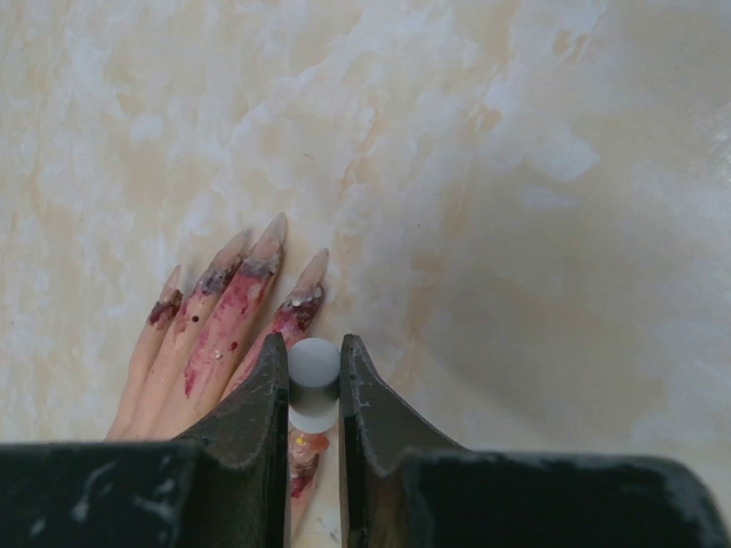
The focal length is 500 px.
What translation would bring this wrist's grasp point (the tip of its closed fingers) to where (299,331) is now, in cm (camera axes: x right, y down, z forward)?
(-1.0, -0.1, 2.4)

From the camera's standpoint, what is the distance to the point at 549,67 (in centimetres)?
14.0

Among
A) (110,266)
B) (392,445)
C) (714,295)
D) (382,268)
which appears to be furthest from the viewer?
(110,266)

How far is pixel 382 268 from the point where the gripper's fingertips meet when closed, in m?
0.04

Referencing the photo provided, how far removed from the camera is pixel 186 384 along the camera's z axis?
6.74 inches

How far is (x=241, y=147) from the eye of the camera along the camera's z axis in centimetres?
19.9

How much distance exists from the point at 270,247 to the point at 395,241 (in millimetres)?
50

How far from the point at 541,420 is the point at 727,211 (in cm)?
7.0

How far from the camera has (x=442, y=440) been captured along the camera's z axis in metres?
0.08

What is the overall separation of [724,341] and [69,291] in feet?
0.96

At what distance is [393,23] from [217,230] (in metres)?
0.11

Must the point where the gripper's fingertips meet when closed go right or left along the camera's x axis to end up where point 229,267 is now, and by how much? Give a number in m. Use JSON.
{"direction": "left", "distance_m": 0.040}

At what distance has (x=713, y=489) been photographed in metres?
0.12

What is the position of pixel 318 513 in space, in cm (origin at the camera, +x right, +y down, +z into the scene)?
(-1.8, 9.0, 18.3)

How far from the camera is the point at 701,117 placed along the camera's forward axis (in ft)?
0.41

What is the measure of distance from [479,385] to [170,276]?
13.4 cm

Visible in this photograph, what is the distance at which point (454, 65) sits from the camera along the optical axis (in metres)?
0.15

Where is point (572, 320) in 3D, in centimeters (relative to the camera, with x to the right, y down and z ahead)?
(5.7, 1.3, 13.9)

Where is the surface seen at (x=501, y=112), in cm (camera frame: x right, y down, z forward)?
(4.0, -4.7, 14.7)

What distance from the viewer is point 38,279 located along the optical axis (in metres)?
0.29

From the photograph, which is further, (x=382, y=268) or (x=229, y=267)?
(x=229, y=267)

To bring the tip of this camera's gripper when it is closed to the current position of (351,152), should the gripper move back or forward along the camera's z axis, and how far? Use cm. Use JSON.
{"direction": "forward", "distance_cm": 2.5}

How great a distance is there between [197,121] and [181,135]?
1.2 cm

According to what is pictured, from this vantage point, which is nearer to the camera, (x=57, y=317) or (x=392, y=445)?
(x=392, y=445)

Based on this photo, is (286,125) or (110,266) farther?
(110,266)

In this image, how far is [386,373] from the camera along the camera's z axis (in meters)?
0.17

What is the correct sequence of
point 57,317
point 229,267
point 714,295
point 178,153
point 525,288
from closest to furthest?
point 714,295 < point 525,288 < point 229,267 < point 178,153 < point 57,317
